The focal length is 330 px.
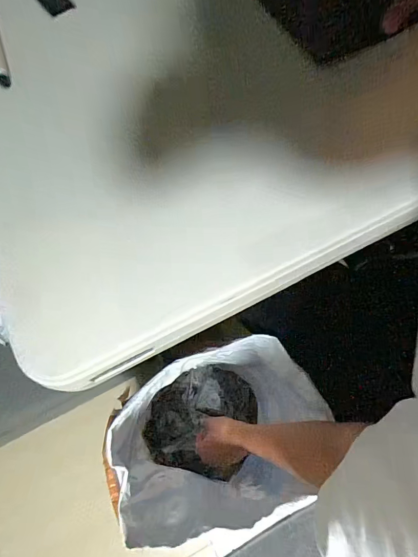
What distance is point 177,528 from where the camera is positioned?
1.314ft

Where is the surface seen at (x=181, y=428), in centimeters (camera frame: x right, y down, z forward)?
(-7.2, 38.4, 81.3)

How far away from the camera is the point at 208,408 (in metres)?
0.840

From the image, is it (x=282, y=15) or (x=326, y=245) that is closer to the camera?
(x=326, y=245)

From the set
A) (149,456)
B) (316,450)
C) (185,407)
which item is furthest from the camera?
(185,407)

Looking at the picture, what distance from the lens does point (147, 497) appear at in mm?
496

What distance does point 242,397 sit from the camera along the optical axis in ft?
2.824

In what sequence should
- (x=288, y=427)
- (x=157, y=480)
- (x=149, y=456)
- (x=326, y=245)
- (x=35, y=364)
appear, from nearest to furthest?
1. (x=35, y=364)
2. (x=326, y=245)
3. (x=288, y=427)
4. (x=157, y=480)
5. (x=149, y=456)

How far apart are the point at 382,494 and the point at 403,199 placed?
0.233m

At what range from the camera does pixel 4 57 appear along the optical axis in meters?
0.333

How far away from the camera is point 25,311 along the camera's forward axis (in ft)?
0.870

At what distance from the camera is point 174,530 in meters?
0.398

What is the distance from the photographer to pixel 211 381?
859 millimetres

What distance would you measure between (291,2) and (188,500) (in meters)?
0.623

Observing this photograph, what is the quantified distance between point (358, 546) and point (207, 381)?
0.653m

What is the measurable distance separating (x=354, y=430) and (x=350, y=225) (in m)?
0.235

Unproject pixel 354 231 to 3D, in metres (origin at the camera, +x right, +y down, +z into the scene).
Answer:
(0.121, -0.038, 0.284)

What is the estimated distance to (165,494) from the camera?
0.483 m

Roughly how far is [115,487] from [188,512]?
10.6 cm

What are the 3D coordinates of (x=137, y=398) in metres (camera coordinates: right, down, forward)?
(-0.098, 0.165, 0.438)

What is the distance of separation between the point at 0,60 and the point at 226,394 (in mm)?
777

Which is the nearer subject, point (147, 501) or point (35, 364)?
point (35, 364)

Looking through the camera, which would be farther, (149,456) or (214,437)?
(149,456)
